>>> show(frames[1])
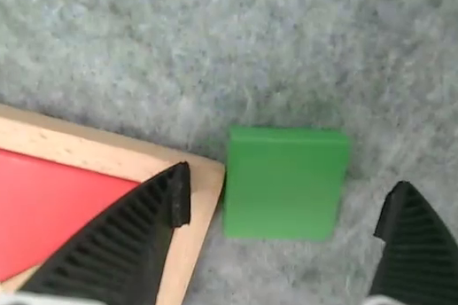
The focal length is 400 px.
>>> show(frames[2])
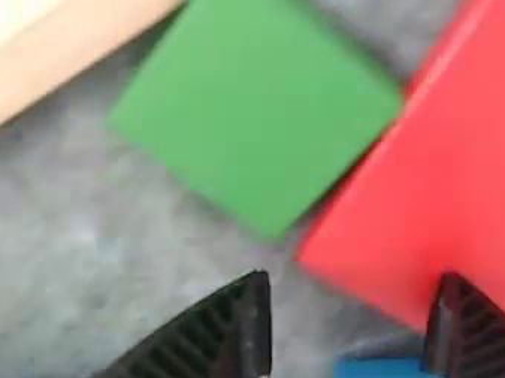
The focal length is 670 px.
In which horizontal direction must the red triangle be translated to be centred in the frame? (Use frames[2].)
Left
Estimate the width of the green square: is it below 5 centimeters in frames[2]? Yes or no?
Yes
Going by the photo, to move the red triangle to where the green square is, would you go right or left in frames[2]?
Left
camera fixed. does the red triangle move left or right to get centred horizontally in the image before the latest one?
Right
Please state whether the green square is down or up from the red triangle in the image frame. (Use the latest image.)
Up
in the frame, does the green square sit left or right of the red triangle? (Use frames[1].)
Right
